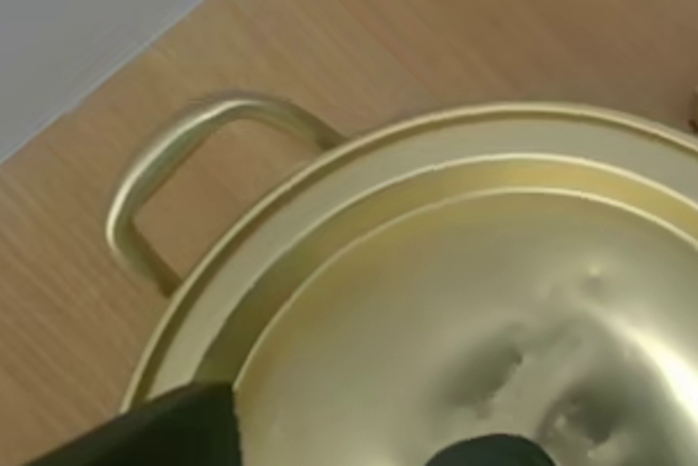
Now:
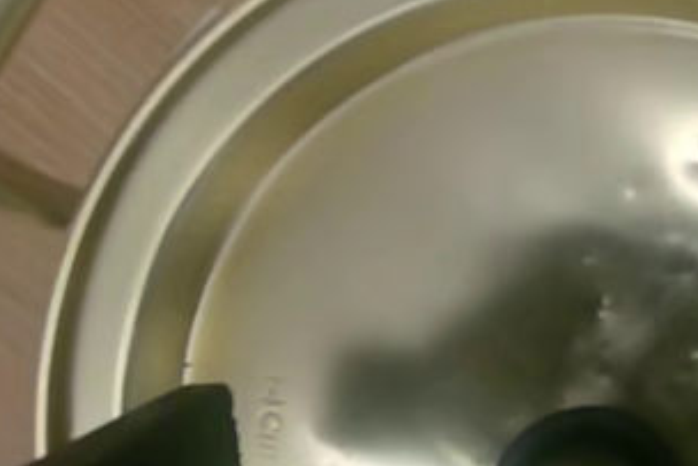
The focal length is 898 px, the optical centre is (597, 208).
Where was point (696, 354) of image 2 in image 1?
[577, 409]
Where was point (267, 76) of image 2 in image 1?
[323, 209]
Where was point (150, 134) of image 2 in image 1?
[240, 239]
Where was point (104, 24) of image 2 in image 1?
[198, 213]
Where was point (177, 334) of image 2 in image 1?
[225, 382]
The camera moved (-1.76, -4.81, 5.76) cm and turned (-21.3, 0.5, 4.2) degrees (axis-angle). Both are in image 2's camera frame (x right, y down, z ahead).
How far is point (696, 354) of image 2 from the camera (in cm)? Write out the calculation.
Same point in image 1: (577, 409)
Lens distortion: small
With the camera's turn undone = (577, 409) rotated by (21.3, -0.5, -4.2) degrees = (572, 72)
Shift in y = 72 - 354 = -282 px
Pixels from centre = 72 - 208 = -136 px
Depth = (focal length * move down - pixels from centre * move ahead) / shift = (898 * (-4.81) - (-136) * 5.76) / (-282) = (-4319.38 - (-783.36)) / (-282) = -3536.02 / (-282) = 12.5 cm
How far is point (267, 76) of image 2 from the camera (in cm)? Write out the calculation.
Same point in image 1: (323, 209)
Lens distortion: small
With the camera's turn undone = (323, 209) rotated by (21.3, -0.5, -4.2) degrees = (283, -118)
Shift in y = -118 - 76 = -194 px
Pixels from centre = -118 - 208 = -326 px
Depth = (focal length * move down - pixels from centre * move ahead) / shift = (898 * (-4.81) - (-326) * 5.76) / (-194) = (-4319.38 - (-1877.76)) / (-194) = -2441.62 / (-194) = 12.6 cm
